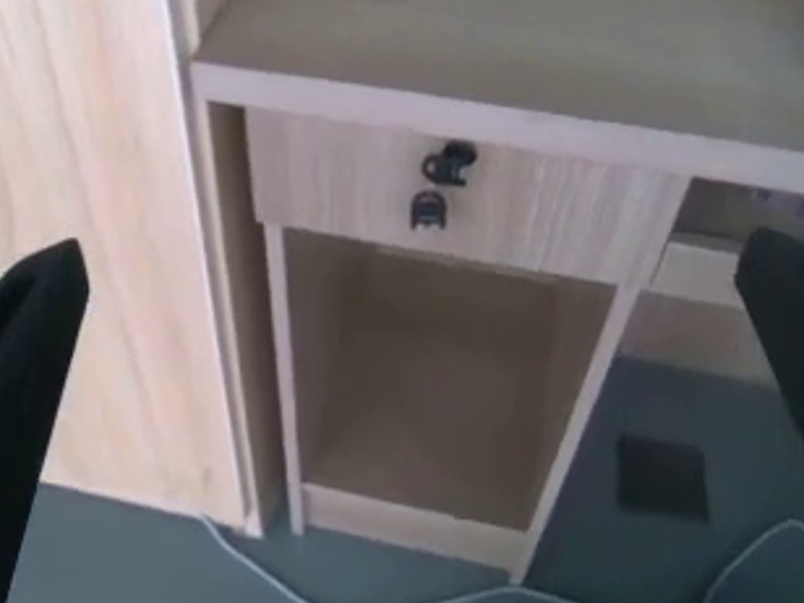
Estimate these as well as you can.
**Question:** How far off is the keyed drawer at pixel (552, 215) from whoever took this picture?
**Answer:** It's 56.0 cm away.

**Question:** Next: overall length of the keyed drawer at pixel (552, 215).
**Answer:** Approximately 27.8 cm.

